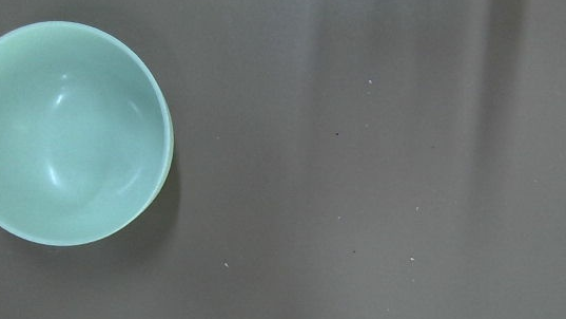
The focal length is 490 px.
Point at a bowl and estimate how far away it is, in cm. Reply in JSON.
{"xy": [82, 129], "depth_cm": 34.9}
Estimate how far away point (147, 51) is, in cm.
34.8
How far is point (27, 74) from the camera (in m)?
0.322
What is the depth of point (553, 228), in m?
0.355
